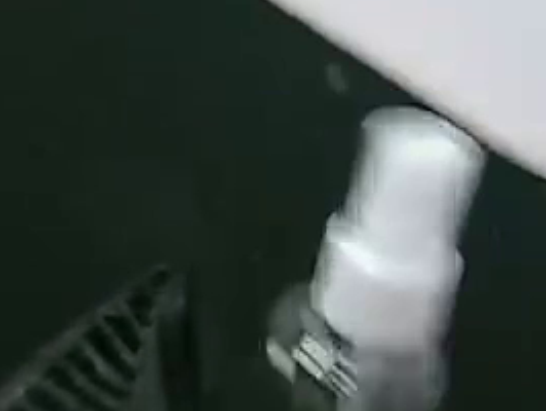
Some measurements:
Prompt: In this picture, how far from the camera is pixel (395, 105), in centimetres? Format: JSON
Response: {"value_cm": 40.9}

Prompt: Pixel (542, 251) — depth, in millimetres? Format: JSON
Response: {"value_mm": 355}

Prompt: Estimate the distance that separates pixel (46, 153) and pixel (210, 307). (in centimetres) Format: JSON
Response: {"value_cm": 8.7}

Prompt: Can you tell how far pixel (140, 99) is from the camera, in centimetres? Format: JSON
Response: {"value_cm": 37.4}

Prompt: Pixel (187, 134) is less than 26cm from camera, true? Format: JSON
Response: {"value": false}

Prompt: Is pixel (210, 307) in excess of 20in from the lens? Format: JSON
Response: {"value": false}

